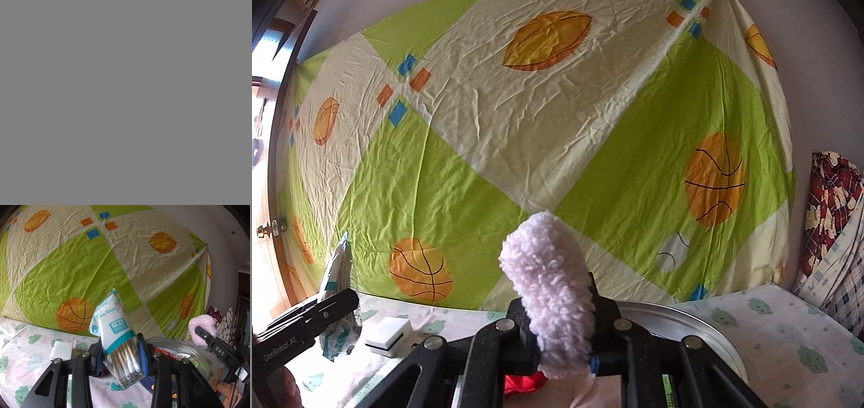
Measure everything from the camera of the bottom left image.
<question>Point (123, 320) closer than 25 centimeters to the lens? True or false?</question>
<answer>True.</answer>
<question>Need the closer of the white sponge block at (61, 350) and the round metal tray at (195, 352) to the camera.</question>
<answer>The white sponge block is the nearer one.</answer>
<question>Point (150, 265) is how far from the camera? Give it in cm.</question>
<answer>I'd say 34.2 centimeters.</answer>
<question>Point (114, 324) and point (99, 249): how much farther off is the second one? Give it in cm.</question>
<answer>17.0 centimeters farther.</answer>
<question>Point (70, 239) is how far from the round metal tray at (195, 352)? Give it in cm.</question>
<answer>roughly 62.2 centimeters</answer>
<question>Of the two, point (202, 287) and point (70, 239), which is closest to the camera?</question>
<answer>I'd say point (70, 239).</answer>
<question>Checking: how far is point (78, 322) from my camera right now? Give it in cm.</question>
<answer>32.2 centimeters or so.</answer>
